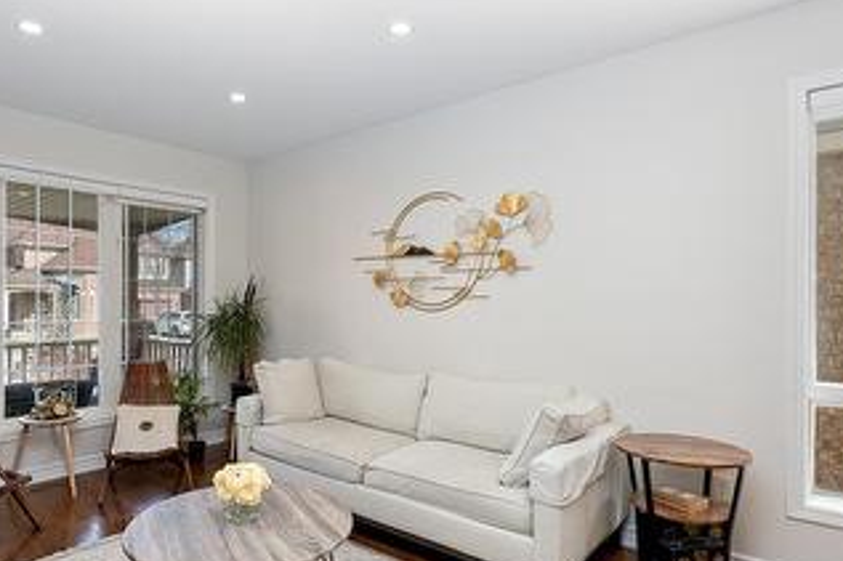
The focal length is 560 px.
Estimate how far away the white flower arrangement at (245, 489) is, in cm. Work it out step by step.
Edge pixels: (212, 486), (271, 486)
Real span ≈ 24.0 cm
Apparent span = 271 - 212 = 59 px
Depth = focal length × real span / apparent span = 560 × 24.0 / 59 = 227.8 cm
